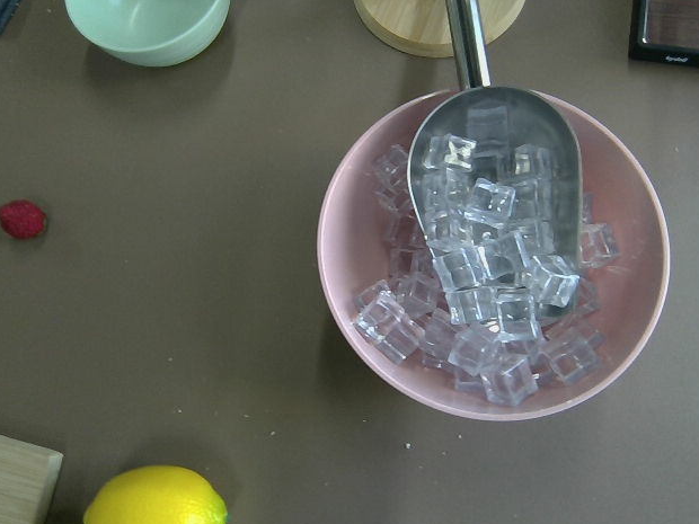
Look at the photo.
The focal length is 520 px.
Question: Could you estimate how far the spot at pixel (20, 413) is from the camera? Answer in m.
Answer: Roughly 0.405 m.

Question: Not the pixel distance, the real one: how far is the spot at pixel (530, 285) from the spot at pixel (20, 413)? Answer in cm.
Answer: Roughly 38.7 cm.

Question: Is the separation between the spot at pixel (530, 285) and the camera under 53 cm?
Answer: Yes.

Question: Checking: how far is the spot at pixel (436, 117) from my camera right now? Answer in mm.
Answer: Roughly 314 mm.

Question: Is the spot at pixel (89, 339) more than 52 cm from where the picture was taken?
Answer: No.

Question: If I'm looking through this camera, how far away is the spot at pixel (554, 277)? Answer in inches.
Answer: Roughly 11.5 in.

